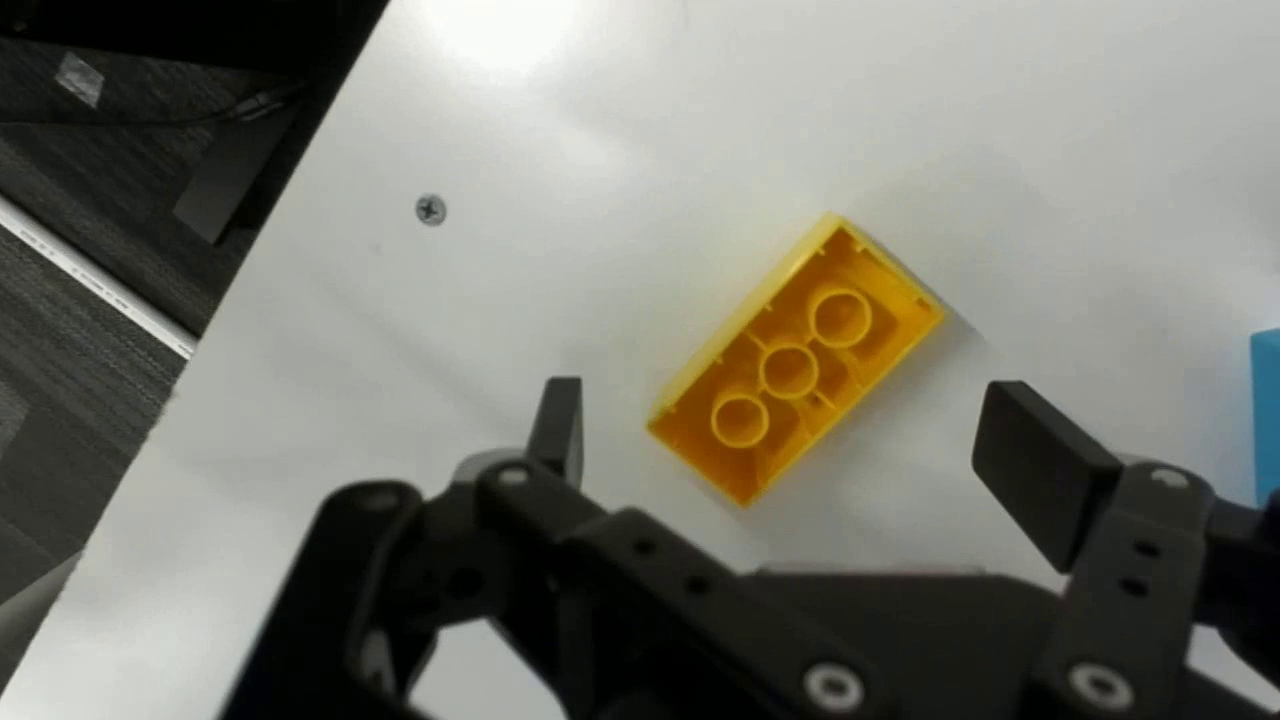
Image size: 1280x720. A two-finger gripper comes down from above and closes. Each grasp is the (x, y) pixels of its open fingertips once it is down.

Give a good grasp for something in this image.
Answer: [[695, 282], [865, 422]]

